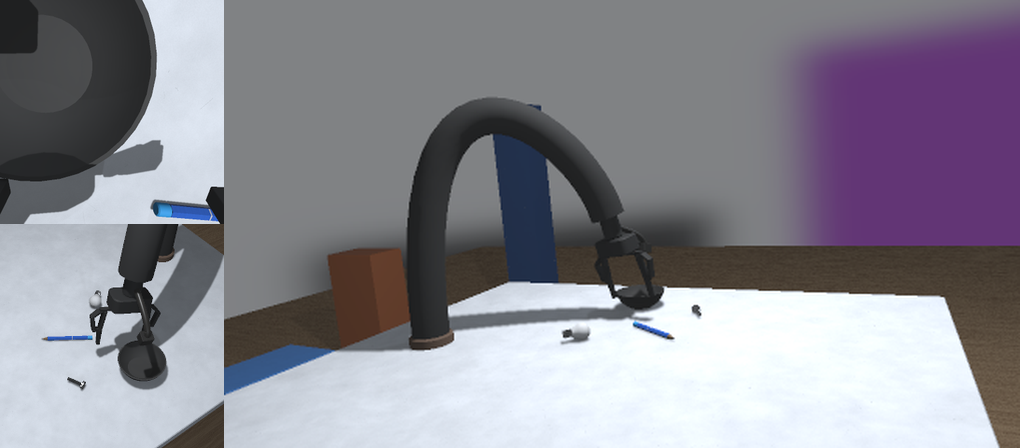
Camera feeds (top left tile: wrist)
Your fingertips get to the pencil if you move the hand 8 centimeters to the right, 7 centimeters down and 4 centimeters forward.
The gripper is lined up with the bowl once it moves 5 centimeters to the left and 6 centimeters up.
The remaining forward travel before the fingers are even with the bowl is 4 centimeters.
